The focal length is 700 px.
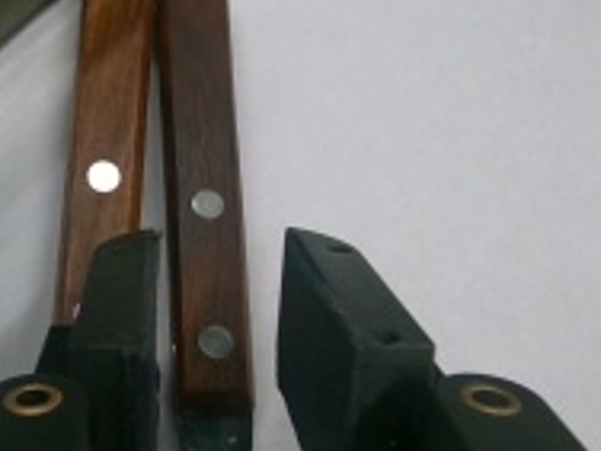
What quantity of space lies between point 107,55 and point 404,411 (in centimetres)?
9.6

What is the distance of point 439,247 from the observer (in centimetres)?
14.8

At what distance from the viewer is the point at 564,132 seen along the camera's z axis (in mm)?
173

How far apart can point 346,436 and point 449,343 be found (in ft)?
0.213

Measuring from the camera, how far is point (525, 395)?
2.98 inches

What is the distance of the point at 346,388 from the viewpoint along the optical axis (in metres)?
0.077

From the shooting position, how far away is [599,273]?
15.5 centimetres

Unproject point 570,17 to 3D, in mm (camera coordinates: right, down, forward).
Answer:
(67, -53, 195)

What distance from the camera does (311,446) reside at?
86 millimetres

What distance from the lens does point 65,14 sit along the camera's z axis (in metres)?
0.155

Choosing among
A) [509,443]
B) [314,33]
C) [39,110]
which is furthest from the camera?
[314,33]

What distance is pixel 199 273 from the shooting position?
121mm

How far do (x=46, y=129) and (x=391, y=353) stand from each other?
95 mm

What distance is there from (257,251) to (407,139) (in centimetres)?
4.6

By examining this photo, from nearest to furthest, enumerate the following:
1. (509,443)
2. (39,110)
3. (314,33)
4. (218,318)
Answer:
(509,443) < (218,318) < (39,110) < (314,33)

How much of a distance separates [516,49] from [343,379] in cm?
13.1

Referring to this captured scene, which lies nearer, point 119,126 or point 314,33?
point 119,126

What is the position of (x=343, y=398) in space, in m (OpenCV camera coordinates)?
(0.004, 0.019, 0.077)

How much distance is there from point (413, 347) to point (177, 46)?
0.305 feet

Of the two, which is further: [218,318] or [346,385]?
[218,318]

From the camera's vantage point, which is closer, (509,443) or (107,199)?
(509,443)

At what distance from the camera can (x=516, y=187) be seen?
161 millimetres

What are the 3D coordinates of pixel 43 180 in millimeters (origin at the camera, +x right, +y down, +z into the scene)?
(-51, -9, 133)
